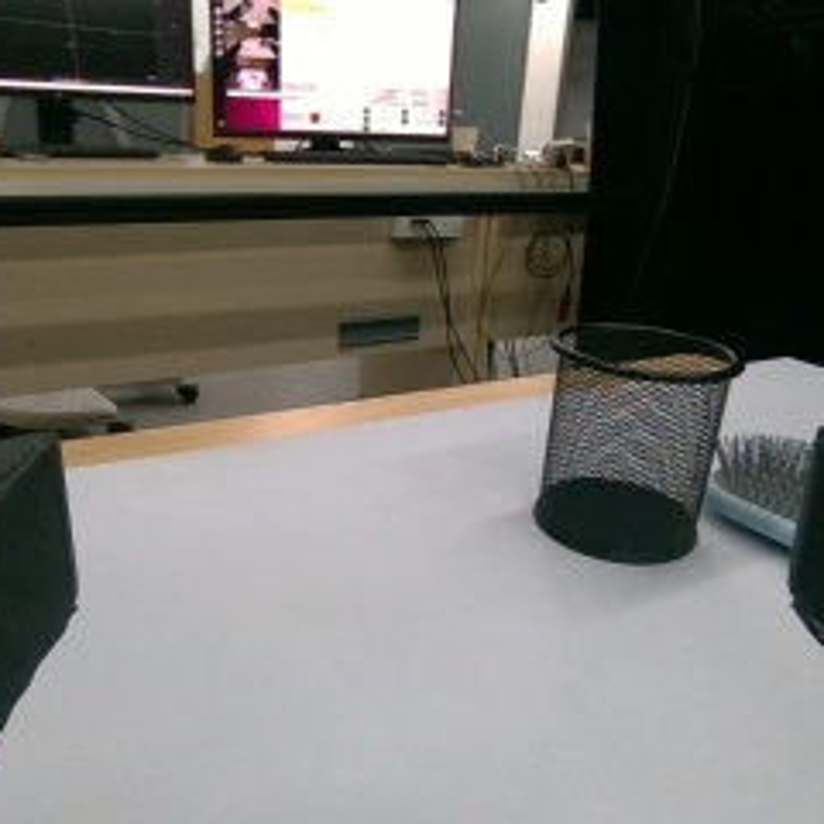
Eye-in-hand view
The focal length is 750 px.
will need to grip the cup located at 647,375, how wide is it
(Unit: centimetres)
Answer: I'd put it at 7.5 centimetres.
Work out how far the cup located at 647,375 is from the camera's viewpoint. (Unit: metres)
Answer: Its depth is about 0.325 metres.
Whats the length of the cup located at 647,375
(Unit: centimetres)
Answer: 12.5 centimetres, roughly.
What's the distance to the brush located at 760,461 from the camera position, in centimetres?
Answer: The depth is 41.2 centimetres.
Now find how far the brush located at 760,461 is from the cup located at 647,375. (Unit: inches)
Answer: approx 5.5 inches
